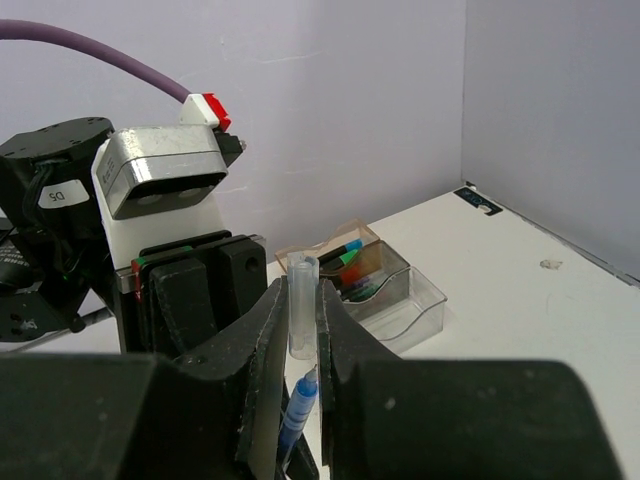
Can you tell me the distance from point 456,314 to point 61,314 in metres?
0.484

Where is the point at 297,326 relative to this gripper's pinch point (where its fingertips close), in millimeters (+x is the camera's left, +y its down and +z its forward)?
(2, 13, -6)

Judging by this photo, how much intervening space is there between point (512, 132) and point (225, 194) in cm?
51.3

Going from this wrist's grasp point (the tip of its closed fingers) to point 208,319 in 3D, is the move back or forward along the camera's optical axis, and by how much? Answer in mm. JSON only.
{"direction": "forward", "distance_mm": 30}

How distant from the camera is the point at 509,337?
0.517 meters

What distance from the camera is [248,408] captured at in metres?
0.063

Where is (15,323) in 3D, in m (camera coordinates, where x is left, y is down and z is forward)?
(0.190, 0.048, 0.241)

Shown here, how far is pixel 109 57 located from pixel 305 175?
0.548m

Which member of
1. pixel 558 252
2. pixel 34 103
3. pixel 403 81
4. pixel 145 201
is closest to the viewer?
pixel 145 201

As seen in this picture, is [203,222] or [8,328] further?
[8,328]

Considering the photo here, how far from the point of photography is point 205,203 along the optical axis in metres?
0.197

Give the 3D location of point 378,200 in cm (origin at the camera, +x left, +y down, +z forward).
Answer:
(-12.0, -9.3, 80.9)

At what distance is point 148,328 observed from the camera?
18.0 cm

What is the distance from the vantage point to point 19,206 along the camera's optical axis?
21.3 cm

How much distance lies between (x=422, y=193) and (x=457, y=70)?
0.248 metres

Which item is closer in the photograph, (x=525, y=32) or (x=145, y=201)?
(x=145, y=201)

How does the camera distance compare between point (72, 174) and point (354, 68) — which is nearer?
point (72, 174)

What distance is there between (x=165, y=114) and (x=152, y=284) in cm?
48.9

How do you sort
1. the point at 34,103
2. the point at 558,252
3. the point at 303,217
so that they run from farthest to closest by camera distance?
the point at 303,217, the point at 558,252, the point at 34,103

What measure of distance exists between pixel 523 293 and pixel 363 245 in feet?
0.857

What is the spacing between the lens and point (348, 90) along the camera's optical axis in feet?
2.179

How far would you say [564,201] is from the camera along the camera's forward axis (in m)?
0.636

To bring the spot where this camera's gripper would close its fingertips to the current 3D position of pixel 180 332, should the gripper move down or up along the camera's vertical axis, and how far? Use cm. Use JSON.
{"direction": "down", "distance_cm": 2.1}

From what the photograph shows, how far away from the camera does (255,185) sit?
692 mm

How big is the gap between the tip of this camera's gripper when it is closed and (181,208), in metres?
0.080

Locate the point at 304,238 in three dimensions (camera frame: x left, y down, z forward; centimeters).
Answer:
(3.2, -1.5, 79.0)

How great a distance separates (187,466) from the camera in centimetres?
4.5
